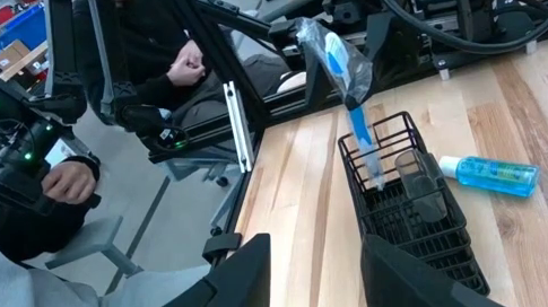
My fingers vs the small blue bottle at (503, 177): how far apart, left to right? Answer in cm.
20.3 cm to the right
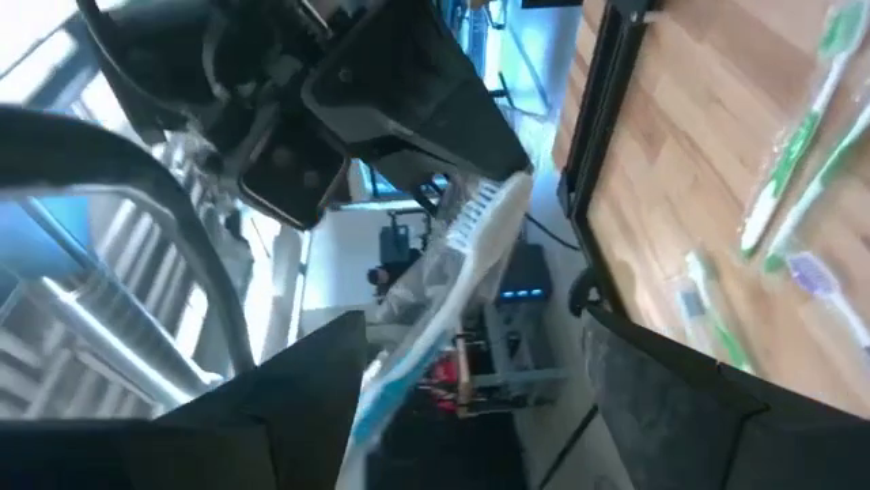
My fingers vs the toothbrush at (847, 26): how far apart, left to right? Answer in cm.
22.3 cm to the right
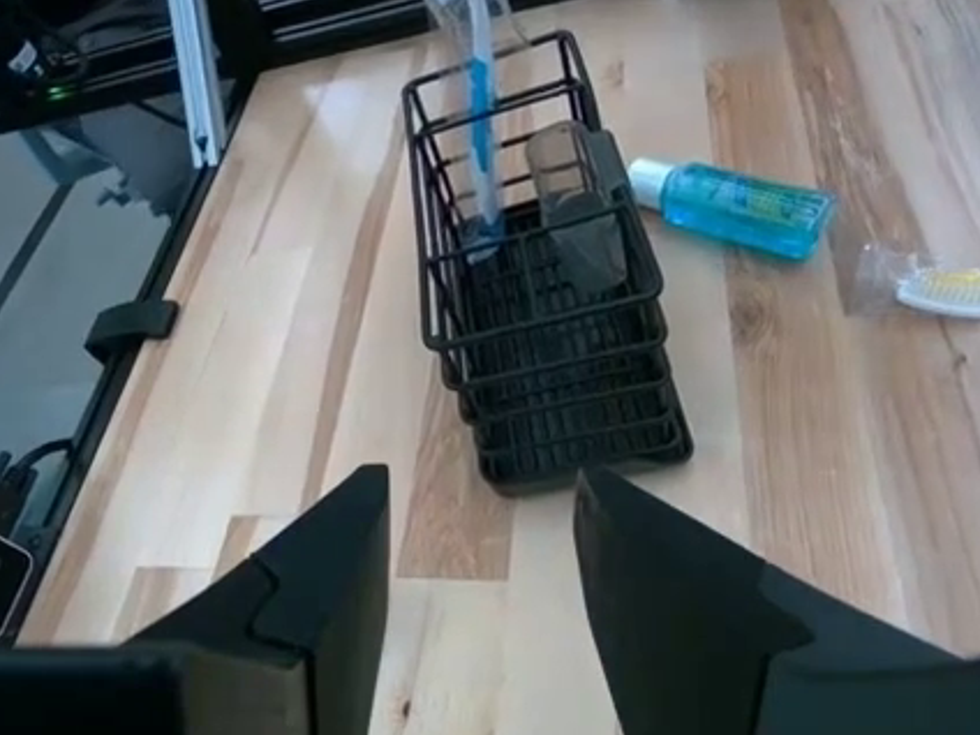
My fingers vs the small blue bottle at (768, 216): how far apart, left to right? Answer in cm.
14.2 cm to the right
